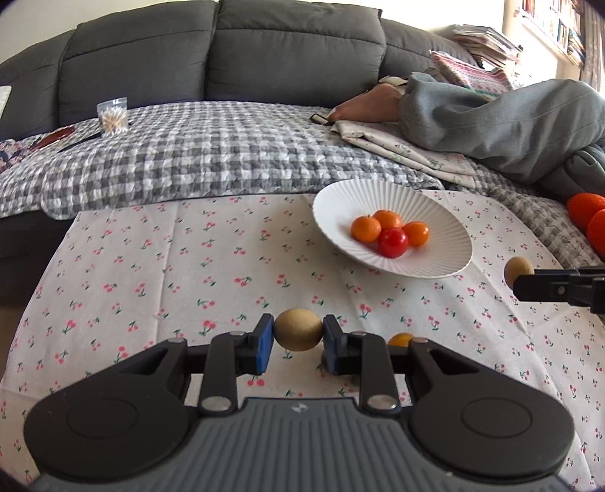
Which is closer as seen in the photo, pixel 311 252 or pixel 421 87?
pixel 311 252

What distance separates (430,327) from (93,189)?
0.51 m

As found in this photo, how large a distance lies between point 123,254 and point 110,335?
0.12 metres

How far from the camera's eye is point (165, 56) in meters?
0.66

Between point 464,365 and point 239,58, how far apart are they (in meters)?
0.95

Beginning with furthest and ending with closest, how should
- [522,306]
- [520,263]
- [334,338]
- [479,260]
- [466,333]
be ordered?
[479,260], [522,306], [466,333], [520,263], [334,338]

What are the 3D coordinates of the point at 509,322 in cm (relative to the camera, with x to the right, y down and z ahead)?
(26.0, 8.4, 26.7)

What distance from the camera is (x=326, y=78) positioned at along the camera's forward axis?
2.505 feet

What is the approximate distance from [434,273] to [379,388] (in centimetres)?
24.2

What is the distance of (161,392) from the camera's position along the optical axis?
2.38 inches

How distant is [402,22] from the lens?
33.64 inches

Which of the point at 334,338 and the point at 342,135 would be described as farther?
the point at 342,135

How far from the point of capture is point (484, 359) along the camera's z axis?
22.8 cm

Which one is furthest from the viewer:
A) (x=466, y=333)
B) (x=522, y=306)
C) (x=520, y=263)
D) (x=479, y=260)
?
(x=479, y=260)

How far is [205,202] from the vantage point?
394mm

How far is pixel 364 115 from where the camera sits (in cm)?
61.3

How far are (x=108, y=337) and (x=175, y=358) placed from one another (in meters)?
0.20

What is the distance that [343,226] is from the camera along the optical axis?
0.35 metres

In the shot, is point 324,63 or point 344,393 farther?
point 324,63

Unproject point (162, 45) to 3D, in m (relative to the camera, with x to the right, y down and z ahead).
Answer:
(-0.441, -0.675, 0.646)

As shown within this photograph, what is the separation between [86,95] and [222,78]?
0.49 metres

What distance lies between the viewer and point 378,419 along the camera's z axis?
2.11 inches

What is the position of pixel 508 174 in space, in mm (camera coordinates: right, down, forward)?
(534, -202, 548)
